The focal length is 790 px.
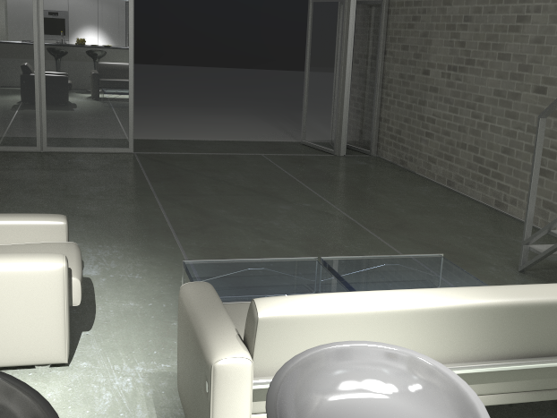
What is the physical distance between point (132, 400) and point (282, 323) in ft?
3.67

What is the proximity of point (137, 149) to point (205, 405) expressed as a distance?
793 cm

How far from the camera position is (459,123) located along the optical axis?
848 cm

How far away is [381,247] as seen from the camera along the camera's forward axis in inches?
242

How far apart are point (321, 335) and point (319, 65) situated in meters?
8.62

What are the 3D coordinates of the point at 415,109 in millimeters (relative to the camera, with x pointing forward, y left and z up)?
(9581, -1661, 1198)

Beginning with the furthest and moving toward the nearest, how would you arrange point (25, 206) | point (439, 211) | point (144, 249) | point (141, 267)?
1. point (439, 211)
2. point (25, 206)
3. point (144, 249)
4. point (141, 267)

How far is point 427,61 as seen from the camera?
9.26m

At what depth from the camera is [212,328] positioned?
2.84 meters

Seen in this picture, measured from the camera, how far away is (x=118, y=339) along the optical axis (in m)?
4.11

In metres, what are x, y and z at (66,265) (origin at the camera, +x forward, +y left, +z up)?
(3.63, 0.96, -0.26)

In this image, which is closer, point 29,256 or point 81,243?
point 29,256

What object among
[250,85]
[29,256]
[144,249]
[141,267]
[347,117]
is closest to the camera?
[29,256]

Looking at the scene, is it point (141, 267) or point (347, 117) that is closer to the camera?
point (141, 267)

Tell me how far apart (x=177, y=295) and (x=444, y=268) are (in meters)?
1.62

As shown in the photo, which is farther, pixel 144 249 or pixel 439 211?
pixel 439 211

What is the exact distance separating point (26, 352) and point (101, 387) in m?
0.39

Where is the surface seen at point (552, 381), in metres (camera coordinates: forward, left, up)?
(3.12, -1.10, -0.69)

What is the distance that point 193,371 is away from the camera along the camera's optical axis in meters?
2.92

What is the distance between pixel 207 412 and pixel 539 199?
5.09 meters

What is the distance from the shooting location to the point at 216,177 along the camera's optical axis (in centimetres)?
866

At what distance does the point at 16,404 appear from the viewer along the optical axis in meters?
1.56

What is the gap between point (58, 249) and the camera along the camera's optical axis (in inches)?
165
